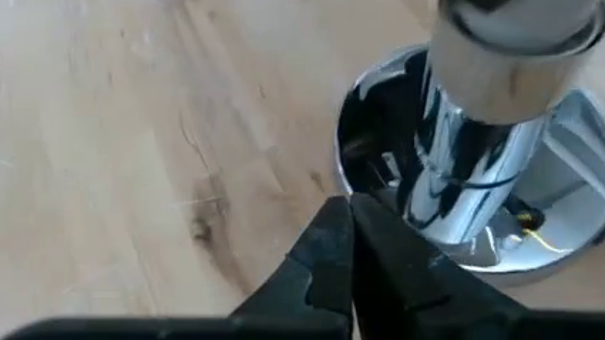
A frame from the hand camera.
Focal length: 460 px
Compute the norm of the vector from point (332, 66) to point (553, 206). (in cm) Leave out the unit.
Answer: 10.4
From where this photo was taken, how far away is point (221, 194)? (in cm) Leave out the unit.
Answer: 17.8
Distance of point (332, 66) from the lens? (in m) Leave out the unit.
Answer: 0.204
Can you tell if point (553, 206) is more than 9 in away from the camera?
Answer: Nope.
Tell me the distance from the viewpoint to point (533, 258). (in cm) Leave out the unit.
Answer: 14.4
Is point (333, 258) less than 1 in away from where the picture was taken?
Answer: Nope.
